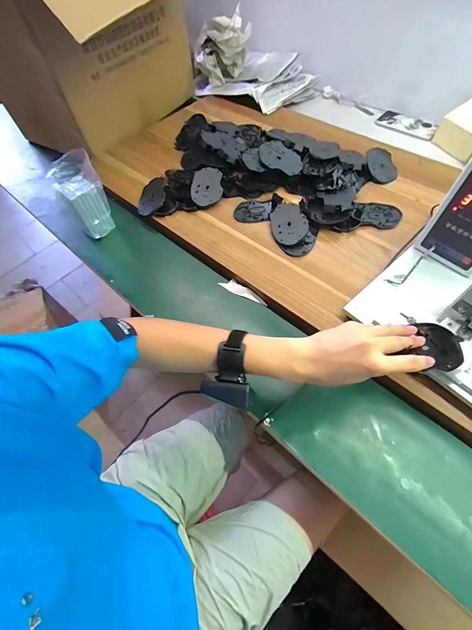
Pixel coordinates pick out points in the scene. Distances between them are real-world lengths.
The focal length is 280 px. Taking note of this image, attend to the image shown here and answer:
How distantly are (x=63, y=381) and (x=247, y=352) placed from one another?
210 millimetres

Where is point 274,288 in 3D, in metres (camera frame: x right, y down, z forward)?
(0.076, -0.050, 0.556)

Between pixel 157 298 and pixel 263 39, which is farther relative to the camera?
pixel 263 39

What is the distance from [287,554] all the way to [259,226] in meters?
0.626

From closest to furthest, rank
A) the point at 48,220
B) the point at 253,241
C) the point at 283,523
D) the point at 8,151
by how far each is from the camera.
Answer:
1. the point at 283,523
2. the point at 253,241
3. the point at 48,220
4. the point at 8,151

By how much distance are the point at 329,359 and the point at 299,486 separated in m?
0.337

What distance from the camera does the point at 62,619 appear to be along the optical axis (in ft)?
0.730

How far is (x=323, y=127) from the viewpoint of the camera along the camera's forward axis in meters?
0.914

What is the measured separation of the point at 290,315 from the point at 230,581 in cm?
45.4

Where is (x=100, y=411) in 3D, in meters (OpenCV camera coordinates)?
(-0.583, 0.421, 1.185)

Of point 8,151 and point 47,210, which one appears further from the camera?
point 8,151

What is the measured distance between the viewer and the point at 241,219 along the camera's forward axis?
0.648 metres

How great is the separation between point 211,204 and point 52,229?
0.415 metres

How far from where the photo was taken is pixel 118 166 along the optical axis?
2.464ft

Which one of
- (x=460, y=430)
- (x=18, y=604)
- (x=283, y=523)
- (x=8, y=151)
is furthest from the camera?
(x=8, y=151)

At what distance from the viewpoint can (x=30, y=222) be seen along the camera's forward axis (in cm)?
186.3

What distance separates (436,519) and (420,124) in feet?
3.320

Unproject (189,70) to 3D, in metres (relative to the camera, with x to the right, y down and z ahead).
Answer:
(-0.164, -0.866, 1.039)

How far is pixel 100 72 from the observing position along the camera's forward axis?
0.716 metres

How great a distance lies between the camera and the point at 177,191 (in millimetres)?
686

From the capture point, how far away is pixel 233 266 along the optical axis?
595 mm

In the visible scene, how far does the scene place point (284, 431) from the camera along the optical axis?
0.435 meters

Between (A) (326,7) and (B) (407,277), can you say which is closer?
(B) (407,277)
